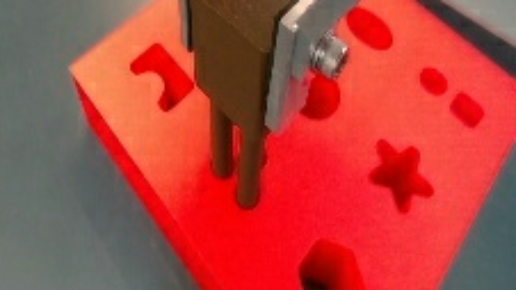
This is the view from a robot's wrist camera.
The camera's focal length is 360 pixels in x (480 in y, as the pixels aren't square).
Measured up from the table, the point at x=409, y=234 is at 2.0 inches.
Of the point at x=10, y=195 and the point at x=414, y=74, the point at x=414, y=74 is higher.
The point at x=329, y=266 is 1.1 inches above the table.
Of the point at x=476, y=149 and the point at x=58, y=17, the point at x=476, y=149 is higher.
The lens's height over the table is 9.3 inches.
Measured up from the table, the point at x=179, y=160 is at 2.0 inches.
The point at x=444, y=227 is 2.0 inches above the table.
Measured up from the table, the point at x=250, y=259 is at 2.0 inches.
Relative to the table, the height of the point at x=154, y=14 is 1.9 inches.
